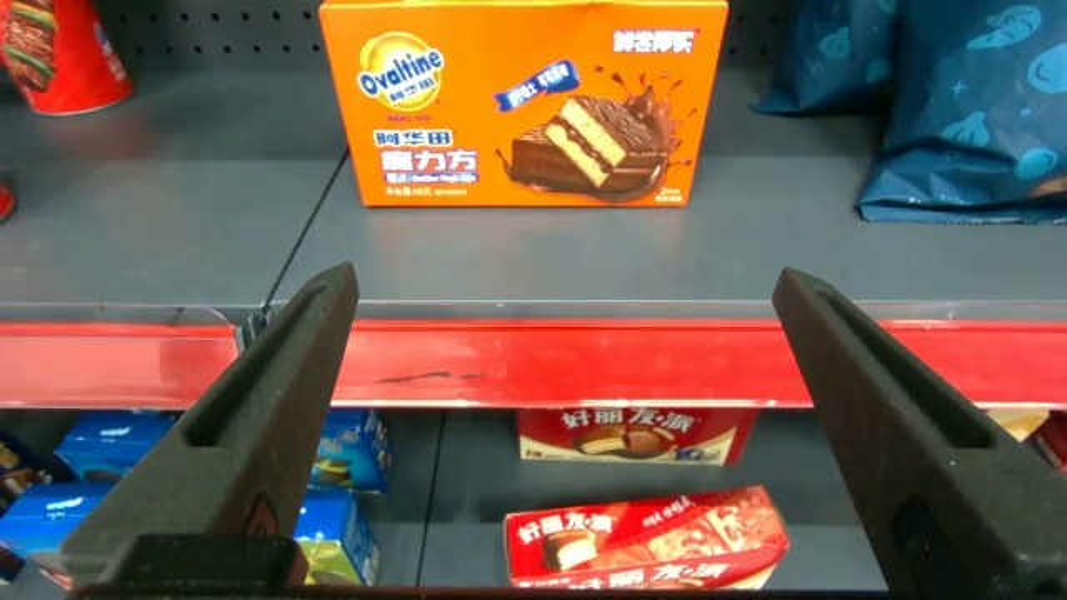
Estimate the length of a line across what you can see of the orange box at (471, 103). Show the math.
Physical span ≈ 18.5 cm
Edges: (339, 103), (707, 103)
Span in pixels = 707 − 339 = 368 px
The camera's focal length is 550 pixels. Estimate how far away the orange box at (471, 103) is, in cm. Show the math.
Depth = focal length × physical span / span in pixels = 550 × 18.5 / 368 = 27.6 cm
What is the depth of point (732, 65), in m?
0.475
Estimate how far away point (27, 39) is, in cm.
35.7
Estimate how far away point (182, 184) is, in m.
0.322
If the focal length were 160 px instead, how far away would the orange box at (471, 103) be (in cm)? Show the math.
Depth = focal length × physical span / span in pixels = 160 × 18.5 / 368 = 8.0 cm
